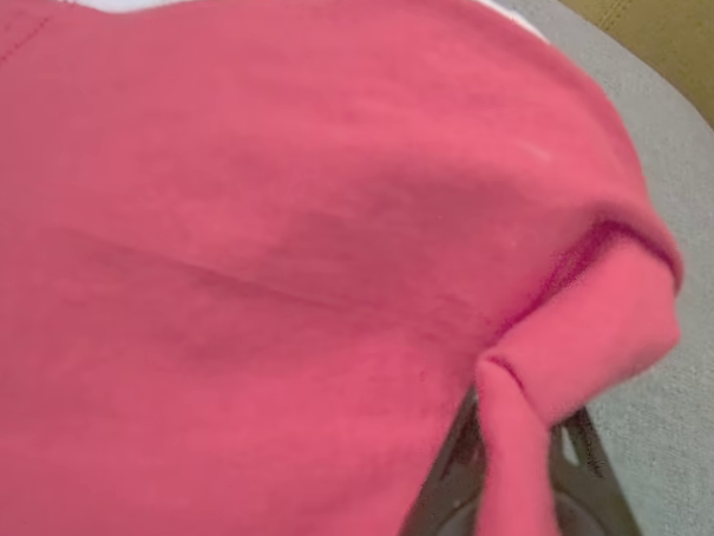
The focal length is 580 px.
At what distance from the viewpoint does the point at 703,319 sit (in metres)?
0.228

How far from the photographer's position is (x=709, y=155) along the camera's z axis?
0.996 feet

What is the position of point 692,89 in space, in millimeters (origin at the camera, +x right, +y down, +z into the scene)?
(227, -127, 375)

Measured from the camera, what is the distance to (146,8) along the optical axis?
19.0 centimetres

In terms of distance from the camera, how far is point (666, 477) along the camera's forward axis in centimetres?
17.7

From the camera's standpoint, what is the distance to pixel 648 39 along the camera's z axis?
0.367 meters

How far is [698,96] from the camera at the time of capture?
377mm

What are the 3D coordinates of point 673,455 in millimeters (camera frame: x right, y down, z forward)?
(111, 66, 182)

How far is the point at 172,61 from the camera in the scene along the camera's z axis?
17.6 cm

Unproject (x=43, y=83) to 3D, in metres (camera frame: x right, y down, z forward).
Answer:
(-0.072, -0.043, 0.166)

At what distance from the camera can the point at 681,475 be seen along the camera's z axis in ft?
0.591

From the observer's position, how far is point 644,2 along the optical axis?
357 mm
